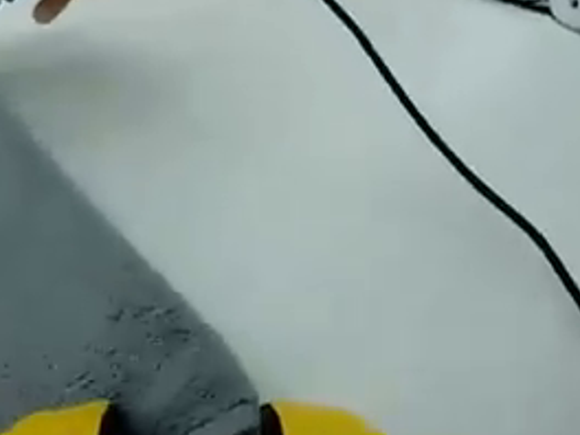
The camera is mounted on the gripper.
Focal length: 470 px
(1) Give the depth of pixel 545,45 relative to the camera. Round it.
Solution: It's about 0.37 metres away.
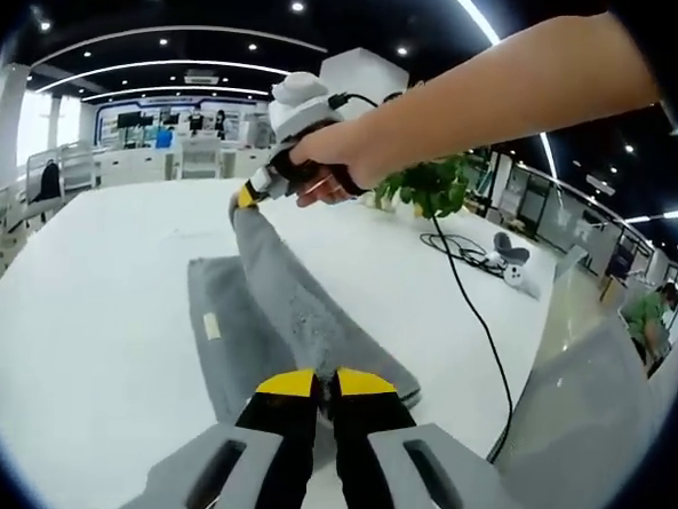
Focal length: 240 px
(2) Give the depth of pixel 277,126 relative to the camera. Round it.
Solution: It's about 0.24 metres away.
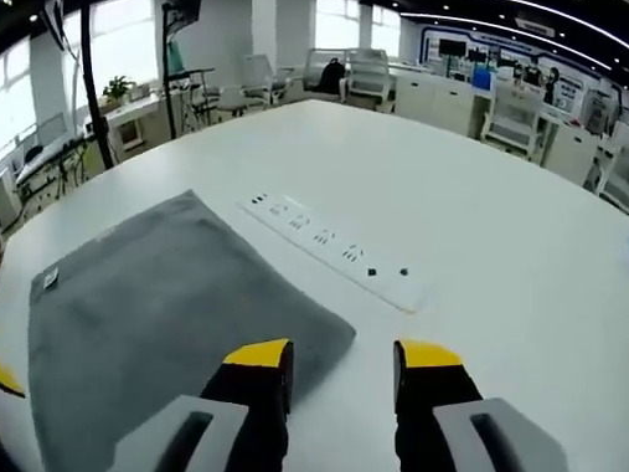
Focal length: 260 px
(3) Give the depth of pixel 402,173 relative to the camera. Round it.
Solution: It's about 0.43 metres away.
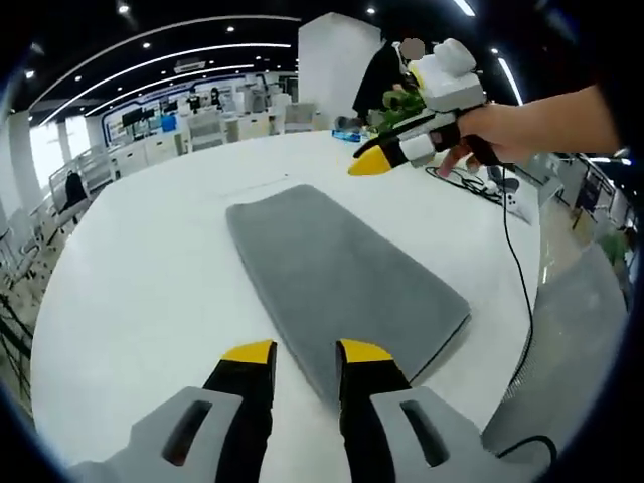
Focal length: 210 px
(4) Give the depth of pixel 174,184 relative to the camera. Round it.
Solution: It's about 0.50 metres away.
